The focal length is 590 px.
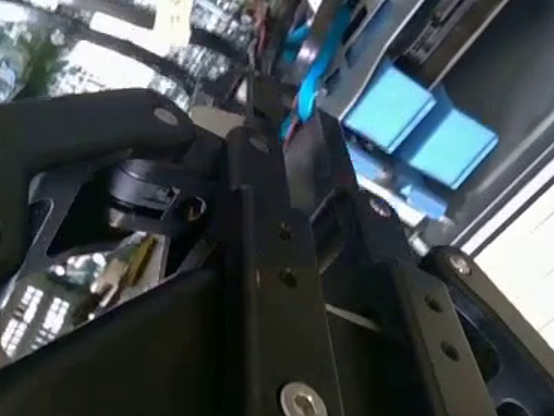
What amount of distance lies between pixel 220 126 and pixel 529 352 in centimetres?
7.0

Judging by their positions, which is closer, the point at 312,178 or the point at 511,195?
the point at 312,178

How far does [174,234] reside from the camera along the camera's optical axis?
108mm

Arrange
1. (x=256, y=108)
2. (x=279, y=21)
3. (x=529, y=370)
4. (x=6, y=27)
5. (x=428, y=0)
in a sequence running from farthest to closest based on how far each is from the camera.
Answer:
(x=6, y=27)
(x=279, y=21)
(x=428, y=0)
(x=256, y=108)
(x=529, y=370)

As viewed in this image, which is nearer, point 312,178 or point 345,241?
point 345,241

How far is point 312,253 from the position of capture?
9.2 cm

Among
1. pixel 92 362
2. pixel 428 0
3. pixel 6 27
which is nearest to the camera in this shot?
pixel 92 362

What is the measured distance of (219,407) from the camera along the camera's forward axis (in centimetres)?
7.0

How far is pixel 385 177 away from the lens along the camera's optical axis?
0.231 m

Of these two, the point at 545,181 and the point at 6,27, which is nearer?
the point at 545,181

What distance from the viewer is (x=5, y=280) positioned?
66 millimetres

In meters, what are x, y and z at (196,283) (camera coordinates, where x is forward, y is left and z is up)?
(0.086, 0.011, -0.011)

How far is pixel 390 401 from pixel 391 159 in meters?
0.160

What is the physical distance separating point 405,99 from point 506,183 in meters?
0.054

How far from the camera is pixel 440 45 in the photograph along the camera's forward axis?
200mm

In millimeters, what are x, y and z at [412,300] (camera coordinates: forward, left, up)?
(91, -20, -14)

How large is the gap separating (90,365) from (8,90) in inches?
12.66

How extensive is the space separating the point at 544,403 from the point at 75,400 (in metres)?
0.070

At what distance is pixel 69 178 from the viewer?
89mm

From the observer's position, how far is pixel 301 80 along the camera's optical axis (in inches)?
9.72

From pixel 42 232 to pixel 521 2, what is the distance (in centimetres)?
25.6

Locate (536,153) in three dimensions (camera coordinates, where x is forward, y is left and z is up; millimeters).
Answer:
(220, -96, 20)

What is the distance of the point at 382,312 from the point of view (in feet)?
0.308
